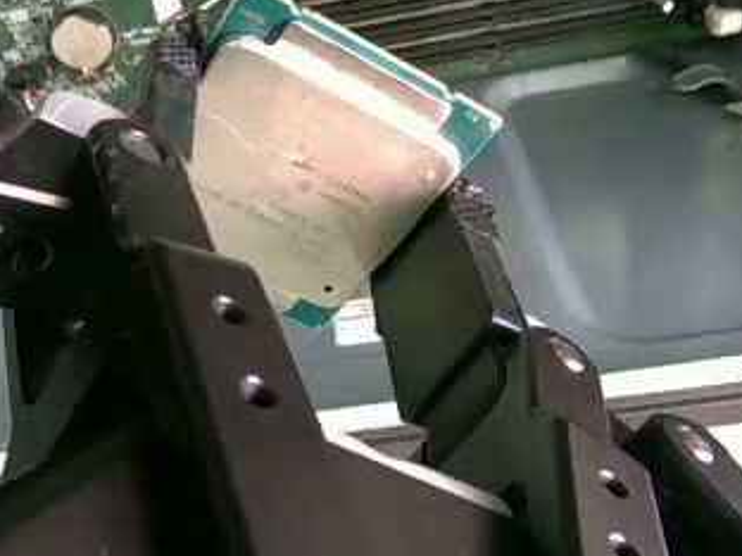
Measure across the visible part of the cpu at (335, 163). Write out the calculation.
Real size ≈ 4.4 cm
Opposite edges: (207, 49), (409, 230)
Apparent size = √((409 − 207)² + (230 − 49)²) = 271 px
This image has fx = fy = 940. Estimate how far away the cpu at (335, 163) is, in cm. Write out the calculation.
Distance from the camera = focal length × real size / apparent size = 940 × 4.4 / 271 = 15.3 cm
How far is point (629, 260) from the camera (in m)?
0.24
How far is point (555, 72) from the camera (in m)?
0.32
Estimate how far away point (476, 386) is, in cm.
12.4
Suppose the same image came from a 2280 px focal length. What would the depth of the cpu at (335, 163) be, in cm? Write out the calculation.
Distance from the camera = focal length × real size / apparent size = 2280 × 4.4 / 271 = 37.0 cm
